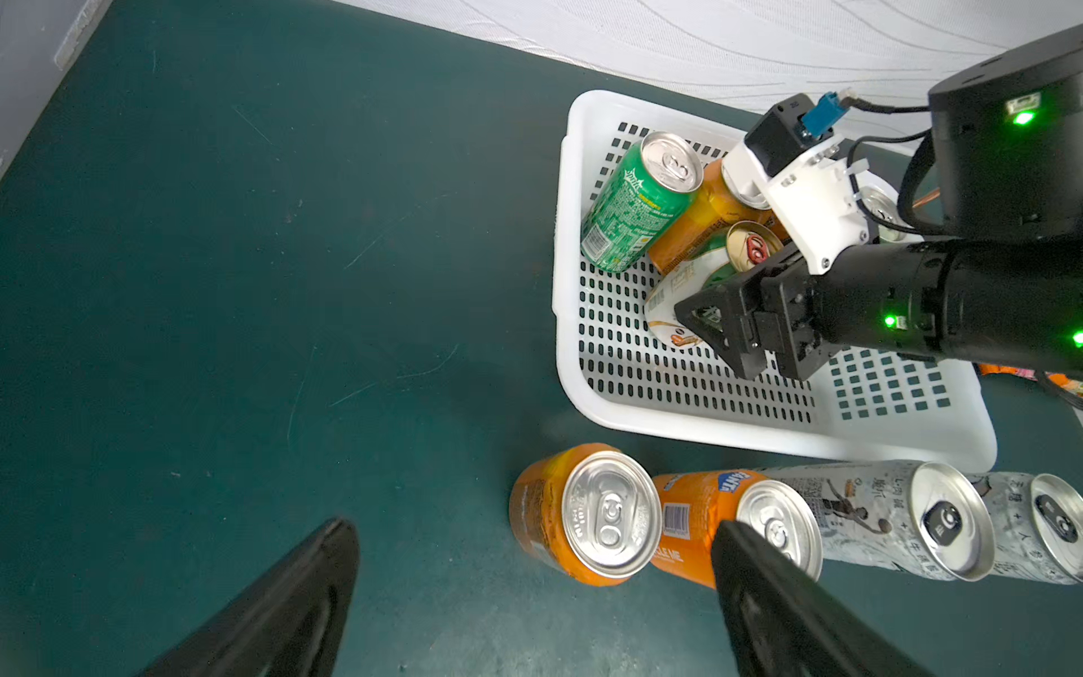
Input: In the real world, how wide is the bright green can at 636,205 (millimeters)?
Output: 62 mm
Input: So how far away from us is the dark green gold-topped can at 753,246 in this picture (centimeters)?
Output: 27.8 cm
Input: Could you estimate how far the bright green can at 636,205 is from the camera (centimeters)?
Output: 29.2 cm
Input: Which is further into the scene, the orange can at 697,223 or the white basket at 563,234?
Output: The orange can
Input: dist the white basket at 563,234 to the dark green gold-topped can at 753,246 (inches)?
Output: 5.6 in
